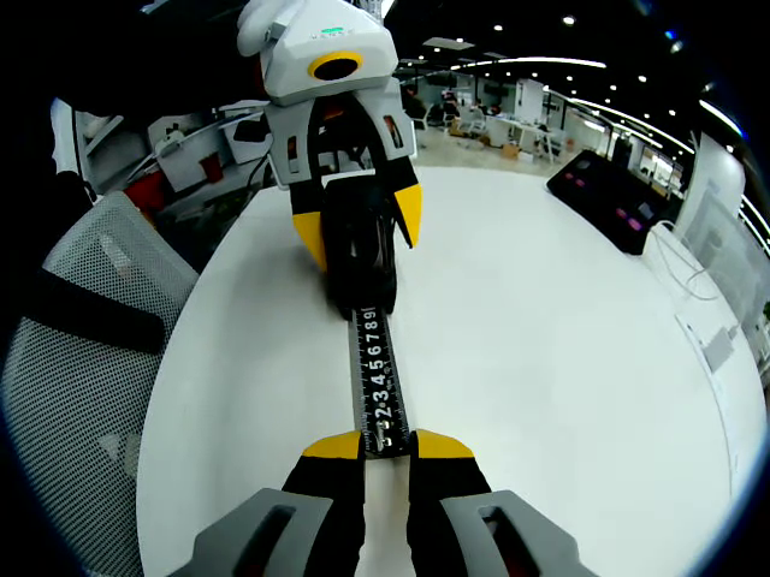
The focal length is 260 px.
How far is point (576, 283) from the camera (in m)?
0.199
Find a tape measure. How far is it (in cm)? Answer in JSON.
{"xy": [380, 402], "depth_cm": 13.0}
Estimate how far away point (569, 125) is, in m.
2.890
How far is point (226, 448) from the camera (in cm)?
11.7
